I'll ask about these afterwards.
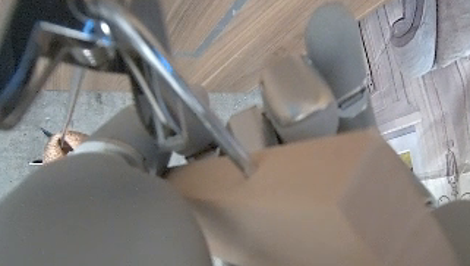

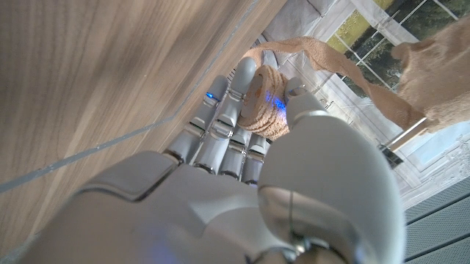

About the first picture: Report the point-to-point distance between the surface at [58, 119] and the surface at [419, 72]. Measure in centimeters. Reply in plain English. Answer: 73.1 cm
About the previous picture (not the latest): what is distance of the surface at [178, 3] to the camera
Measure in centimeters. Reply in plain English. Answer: The surface at [178, 3] sits about 49.8 cm away.
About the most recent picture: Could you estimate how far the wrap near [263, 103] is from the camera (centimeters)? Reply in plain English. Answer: Somewhere near 11.7 cm.
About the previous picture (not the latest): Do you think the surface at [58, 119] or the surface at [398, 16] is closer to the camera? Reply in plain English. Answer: The surface at [398, 16] is in front.
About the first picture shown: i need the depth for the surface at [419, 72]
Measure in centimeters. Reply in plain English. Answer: I'd say 55.0 cm.
